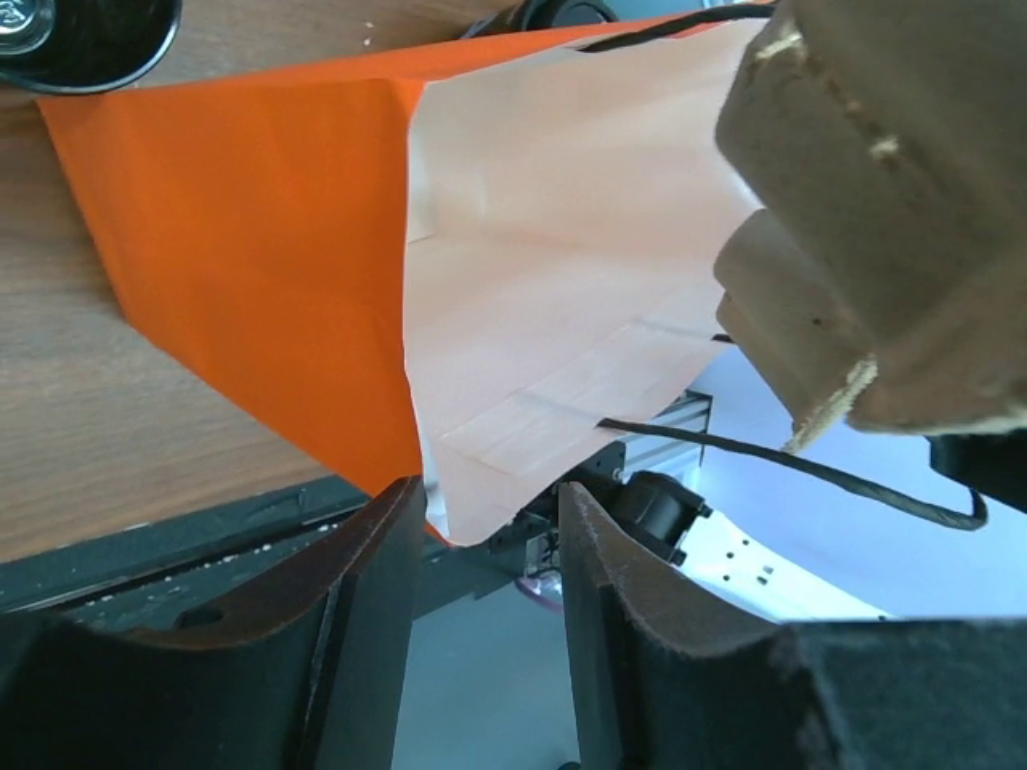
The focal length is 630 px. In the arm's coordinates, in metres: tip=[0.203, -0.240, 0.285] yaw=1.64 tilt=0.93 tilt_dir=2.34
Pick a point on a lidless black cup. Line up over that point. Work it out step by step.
Lidless black cup: at (61, 47)
Spot straight below the gripper: (386, 445)
Gap right in the image: about -0.015 m
Gap up in the image: about 0.128 m
Image right, in the arm's axes = (cos(yaw), sin(yaw)) = (cos(1.64), sin(1.64)) = (-0.069, 0.998)
Image up, in the arm's axes = (-sin(yaw), cos(yaw)) = (-0.998, -0.069)
Move = gap right * image right + gap up * image up = -0.015 * (-0.069, 0.998) + 0.128 * (-0.998, -0.069) = (-0.127, -0.024) m
Goal = tip + move = (0.203, -0.240) + (-0.127, -0.024) = (0.076, -0.264) m
Length of the move = sqrt((-0.127)^2 + (-0.024)^2) = 0.129 m
Already lined up (within 0.02 m)? 0.129 >= 0.02, so no
